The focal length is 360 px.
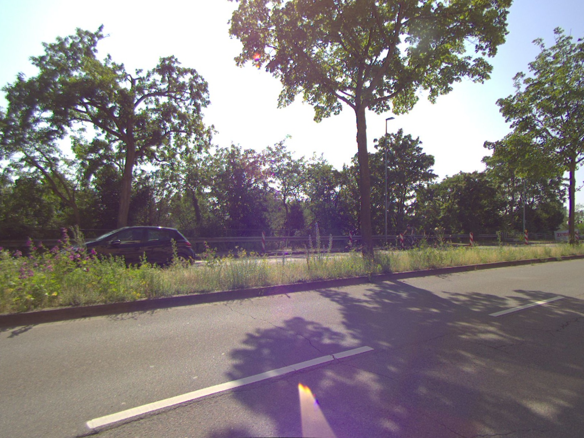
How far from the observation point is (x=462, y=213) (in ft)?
129

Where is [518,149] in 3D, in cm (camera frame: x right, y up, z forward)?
(1197, 356, 1945)

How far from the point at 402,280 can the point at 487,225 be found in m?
42.0

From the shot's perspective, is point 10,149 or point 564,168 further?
point 564,168

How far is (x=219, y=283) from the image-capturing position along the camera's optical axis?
290 inches

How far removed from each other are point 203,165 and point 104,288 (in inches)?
738

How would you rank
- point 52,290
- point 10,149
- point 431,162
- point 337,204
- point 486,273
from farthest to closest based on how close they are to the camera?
point 431,162, point 337,204, point 10,149, point 486,273, point 52,290

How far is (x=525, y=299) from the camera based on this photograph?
724cm

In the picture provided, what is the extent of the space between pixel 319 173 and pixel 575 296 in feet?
75.7

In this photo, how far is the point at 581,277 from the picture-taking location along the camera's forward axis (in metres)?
10.4

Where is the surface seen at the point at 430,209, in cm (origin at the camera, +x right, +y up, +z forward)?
(1389, 94, 3666)

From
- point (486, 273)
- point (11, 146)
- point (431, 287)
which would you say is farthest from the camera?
point (11, 146)

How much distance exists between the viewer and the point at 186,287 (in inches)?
265

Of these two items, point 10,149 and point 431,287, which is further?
point 10,149

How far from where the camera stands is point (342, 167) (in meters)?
29.8

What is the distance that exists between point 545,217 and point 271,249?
63.2 metres

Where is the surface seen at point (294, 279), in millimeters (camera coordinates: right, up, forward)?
(46, -1295, 8001)

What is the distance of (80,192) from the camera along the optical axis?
19871 millimetres

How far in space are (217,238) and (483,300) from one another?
1635 cm

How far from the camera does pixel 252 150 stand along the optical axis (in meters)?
24.7

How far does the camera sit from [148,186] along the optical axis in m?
20.9

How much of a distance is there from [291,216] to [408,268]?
58.0 feet
